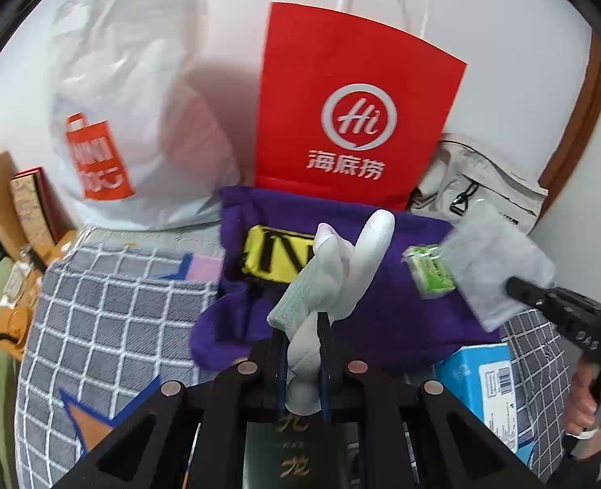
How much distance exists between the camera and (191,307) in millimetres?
230

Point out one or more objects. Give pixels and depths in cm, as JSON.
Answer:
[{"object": "white glove", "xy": [328, 275], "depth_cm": 11.6}]

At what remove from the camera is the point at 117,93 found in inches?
5.13

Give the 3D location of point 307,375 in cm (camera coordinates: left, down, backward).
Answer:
(-0.3, 5.2, -9.0)

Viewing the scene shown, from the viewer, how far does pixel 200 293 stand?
24.3cm

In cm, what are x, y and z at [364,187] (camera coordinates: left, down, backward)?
(-8.6, -7.7, -31.8)

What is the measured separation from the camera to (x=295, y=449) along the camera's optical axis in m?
0.118

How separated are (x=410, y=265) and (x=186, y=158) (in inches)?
11.60

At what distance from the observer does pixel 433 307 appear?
0.279m

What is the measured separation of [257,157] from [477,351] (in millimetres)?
333

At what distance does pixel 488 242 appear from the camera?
174 millimetres

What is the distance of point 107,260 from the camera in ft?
0.776

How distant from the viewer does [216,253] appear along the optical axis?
0.282 m

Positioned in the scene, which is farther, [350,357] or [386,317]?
[386,317]

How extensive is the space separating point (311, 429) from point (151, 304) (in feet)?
0.650

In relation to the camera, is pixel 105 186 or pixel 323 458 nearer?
pixel 323 458

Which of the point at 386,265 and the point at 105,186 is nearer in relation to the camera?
the point at 105,186

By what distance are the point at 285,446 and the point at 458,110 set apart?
20.45 inches
